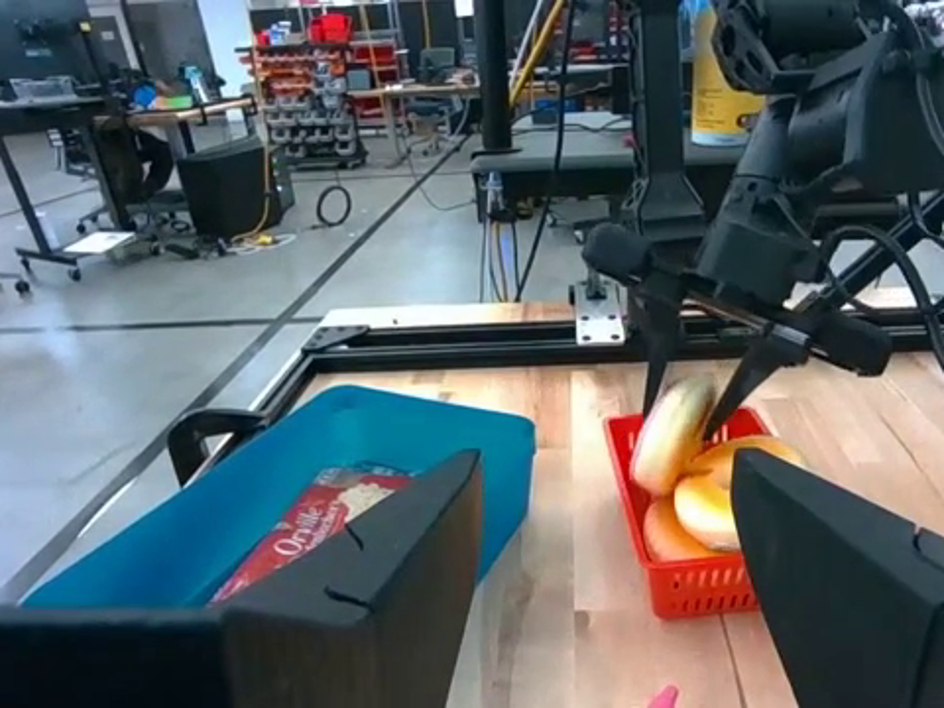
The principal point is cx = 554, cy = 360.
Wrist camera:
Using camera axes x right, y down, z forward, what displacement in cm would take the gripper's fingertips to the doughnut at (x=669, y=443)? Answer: (6.4, 3.4, 29.8)
